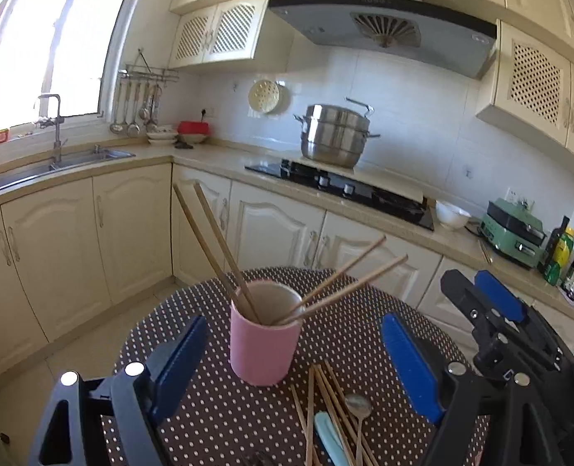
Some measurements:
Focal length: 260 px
direct distance the spot at pixel (291, 406)–the white bowl at (452, 216): 834 mm
stove in frame: true
the spot at pixel (506, 191) camera range: 915 mm
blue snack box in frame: false
the spot at pixel (127, 101) depth estimate: 1231 mm
pale blue handled utensil position in the image: (332, 435)
pixel of the round dotted table: (218, 419)
